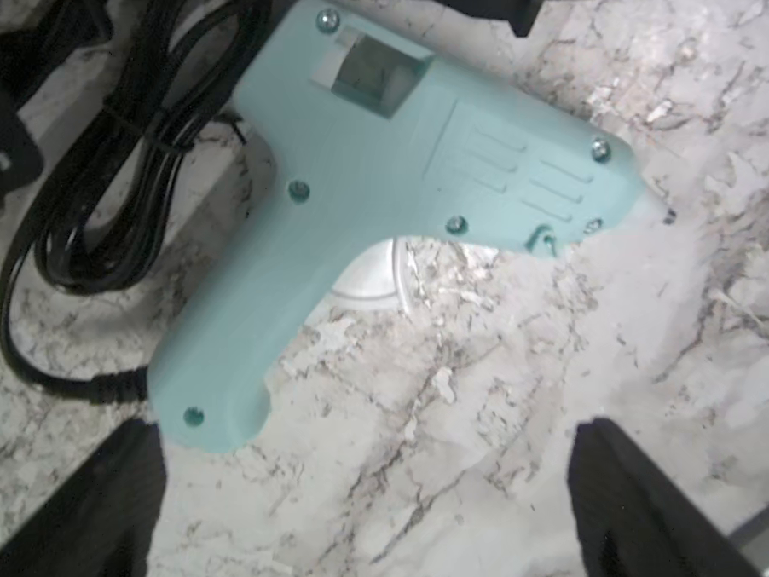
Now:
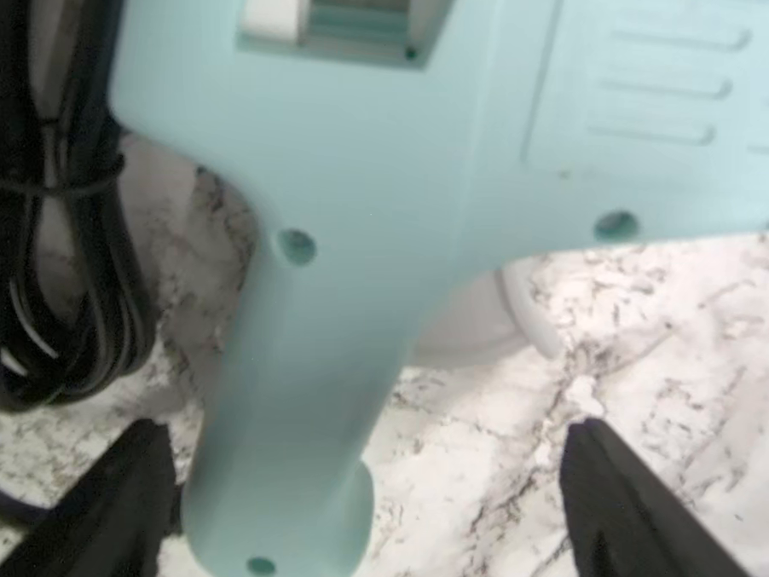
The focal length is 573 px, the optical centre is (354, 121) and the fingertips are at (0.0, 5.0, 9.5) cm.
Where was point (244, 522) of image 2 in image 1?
[193, 380]
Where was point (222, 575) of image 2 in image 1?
[166, 422]
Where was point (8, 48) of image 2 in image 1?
[171, 65]
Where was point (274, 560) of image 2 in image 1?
[204, 411]
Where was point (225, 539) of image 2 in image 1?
[176, 392]
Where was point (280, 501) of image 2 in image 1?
[222, 366]
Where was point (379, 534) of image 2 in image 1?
[280, 489]
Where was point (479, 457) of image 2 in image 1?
[367, 425]
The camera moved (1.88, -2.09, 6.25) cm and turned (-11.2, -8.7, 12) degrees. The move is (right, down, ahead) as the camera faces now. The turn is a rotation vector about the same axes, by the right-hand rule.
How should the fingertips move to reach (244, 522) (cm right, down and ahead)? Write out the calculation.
In image 1: (193, 380)
Lens distortion: small
With the camera's turn undone = (193, 380) rotated by (11.2, 8.7, -12) degrees = (331, 267)
Parallax in y = 267 - 522 = -255 px
Pixels from centre = 267 - 121 = 146 px
Depth = (focal length * move down - pixels from centre * move ahead) / parallax = (573 * (-2.09) - 146 * 6.25) / (-255) = (-1197.57 - 912.5) / (-255) = -2110.07 / (-255) = 8.3 cm
Right of the camera: about -1.6 cm
Down from the camera: about 5.4 cm
From the fingertips = (right, down, depth) - fingertips = (-1.6, 5.4, 8.3) - (0.0, 5.0, 9.5) = (-1.6, 0.4, -1.2) cm
Would the fingertips close on that exact spot? yes
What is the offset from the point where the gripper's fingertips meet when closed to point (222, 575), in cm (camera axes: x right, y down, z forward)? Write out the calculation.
In image 1: (166, 422)
Lens distortion: small
With the camera's turn undone = (166, 422) rotated by (11.2, 8.7, -12) degrees = (317, 305)
Parallax in y = 305 - 575 = -270 px
Pixels from centre = 305 - 121 = 184 px
Depth = (focal length * move down - pixels from centre * move ahead) / parallax = (573 * (-2.09) - 184 * 6.25) / (-270) = (-1197.57 - 1150) / (-270) = -2347.57 / (-270) = 8.7 cm
Right of the camera: about -2.0 cm
Down from the camera: about 6.5 cm
From the fingertips = (right, down, depth) - fingertips = (-2.0, 6.5, 8.7) - (0.0, 5.0, 9.5) = (-2.0, 1.5, -0.8) cm
Would the fingertips close on that exact spot? maybe
